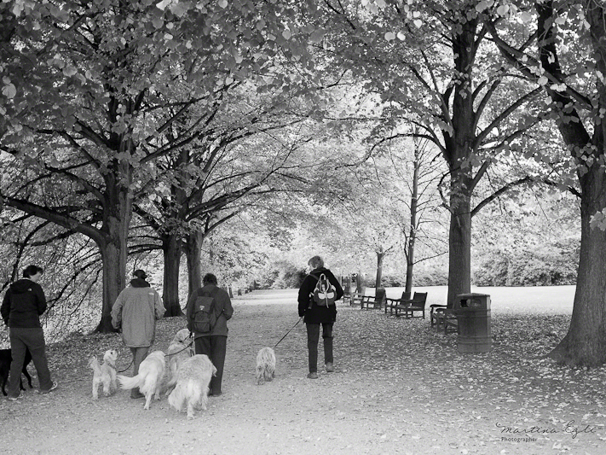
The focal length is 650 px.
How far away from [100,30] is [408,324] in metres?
12.3

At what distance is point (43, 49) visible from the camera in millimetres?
8550

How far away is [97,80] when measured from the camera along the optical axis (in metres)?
8.95

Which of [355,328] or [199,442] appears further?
[355,328]

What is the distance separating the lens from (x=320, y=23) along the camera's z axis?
530 inches

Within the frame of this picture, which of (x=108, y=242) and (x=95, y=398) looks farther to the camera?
(x=108, y=242)

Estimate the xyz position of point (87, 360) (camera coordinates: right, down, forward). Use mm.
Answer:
(-4208, 2594, 12667)

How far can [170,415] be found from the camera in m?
7.69

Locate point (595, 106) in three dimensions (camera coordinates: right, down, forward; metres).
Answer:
(4.26, -1.76, 9.61)

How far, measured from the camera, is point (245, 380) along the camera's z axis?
10007 mm

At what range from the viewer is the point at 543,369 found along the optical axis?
405 inches

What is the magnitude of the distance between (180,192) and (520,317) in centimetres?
1249

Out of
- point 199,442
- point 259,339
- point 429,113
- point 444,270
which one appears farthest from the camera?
point 444,270

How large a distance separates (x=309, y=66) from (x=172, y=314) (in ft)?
58.2

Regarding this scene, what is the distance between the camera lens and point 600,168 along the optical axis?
34.0ft

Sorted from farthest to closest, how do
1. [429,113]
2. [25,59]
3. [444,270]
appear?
[444,270] > [429,113] > [25,59]

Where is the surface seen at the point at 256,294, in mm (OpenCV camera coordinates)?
(-3713, 5329, 51654)

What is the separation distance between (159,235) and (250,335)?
879 centimetres

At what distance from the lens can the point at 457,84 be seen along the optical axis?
52.2 feet

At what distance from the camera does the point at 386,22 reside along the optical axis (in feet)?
46.3

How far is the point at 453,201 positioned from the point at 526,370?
5.18 metres

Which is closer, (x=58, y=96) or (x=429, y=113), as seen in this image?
(x=58, y=96)

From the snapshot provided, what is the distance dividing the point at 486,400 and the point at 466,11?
750 centimetres
